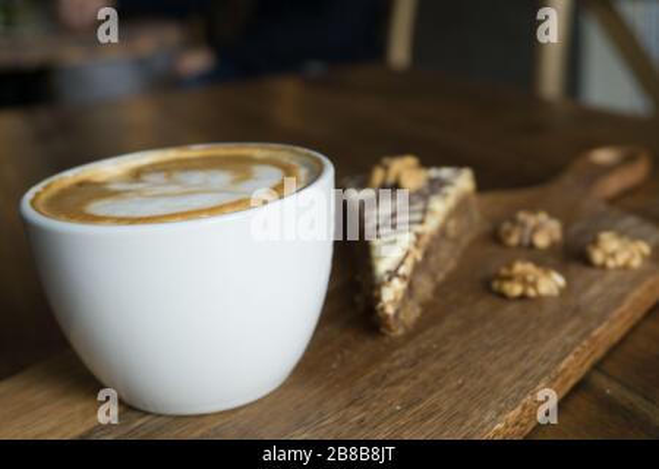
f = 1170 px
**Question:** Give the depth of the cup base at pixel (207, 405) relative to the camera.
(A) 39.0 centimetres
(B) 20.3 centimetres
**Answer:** (A) 39.0 centimetres

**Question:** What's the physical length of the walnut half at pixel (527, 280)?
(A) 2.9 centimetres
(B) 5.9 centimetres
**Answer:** (A) 2.9 centimetres

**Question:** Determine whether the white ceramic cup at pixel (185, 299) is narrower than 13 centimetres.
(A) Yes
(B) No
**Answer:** (A) Yes

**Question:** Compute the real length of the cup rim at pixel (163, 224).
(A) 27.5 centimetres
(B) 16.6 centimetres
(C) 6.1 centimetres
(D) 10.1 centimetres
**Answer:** (D) 10.1 centimetres

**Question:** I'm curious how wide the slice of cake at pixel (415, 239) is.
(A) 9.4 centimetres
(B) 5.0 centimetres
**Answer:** (B) 5.0 centimetres

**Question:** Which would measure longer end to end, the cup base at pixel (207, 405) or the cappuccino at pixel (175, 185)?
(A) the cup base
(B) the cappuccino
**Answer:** (B) the cappuccino

